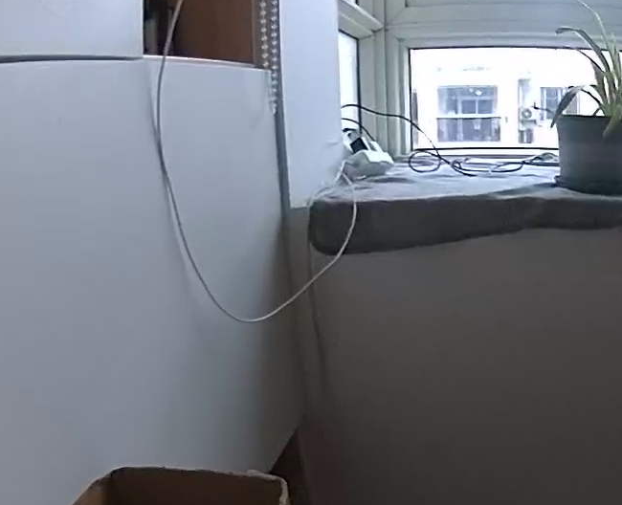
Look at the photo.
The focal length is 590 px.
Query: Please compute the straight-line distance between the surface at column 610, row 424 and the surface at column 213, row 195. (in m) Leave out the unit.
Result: 0.607
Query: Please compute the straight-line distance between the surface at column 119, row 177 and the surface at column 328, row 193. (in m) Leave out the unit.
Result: 0.407
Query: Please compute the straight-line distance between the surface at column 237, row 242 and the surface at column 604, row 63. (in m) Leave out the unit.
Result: 0.537
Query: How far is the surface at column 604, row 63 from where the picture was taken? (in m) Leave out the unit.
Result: 0.715
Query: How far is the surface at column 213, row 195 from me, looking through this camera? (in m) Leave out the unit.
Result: 0.639
